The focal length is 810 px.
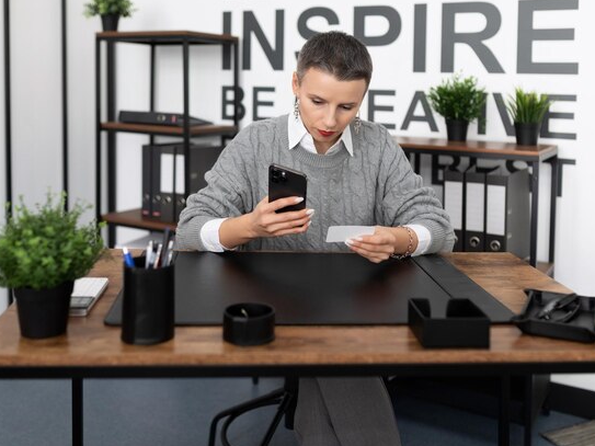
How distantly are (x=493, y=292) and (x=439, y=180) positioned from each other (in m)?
1.53

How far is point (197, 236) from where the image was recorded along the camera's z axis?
1.94m

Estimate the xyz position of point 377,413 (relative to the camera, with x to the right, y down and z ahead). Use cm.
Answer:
(18, 42, 179)

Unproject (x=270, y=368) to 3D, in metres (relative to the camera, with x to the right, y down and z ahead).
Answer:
(-0.04, 0.23, 1.27)

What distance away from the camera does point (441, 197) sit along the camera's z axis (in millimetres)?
3148

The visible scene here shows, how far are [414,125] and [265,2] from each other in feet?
2.78

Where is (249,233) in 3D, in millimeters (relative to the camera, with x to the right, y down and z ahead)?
(-110, 25, 1849)

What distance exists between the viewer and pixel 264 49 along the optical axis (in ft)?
11.4

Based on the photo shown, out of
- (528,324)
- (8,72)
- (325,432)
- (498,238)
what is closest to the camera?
(528,324)

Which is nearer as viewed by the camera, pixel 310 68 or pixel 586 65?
pixel 310 68

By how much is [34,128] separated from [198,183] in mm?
840

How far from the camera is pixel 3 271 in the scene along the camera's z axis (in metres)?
1.30

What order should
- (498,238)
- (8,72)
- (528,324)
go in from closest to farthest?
(528,324)
(498,238)
(8,72)

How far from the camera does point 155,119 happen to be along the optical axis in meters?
3.49

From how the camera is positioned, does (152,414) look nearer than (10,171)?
Yes

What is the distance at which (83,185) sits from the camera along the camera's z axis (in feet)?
12.9

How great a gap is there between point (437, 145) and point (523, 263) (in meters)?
1.00

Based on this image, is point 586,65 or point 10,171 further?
point 10,171

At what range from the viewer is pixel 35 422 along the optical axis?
2812mm

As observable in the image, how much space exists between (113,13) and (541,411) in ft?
7.90

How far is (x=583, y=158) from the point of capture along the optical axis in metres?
2.88

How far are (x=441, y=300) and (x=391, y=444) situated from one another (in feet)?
1.32

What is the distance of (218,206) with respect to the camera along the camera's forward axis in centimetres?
206
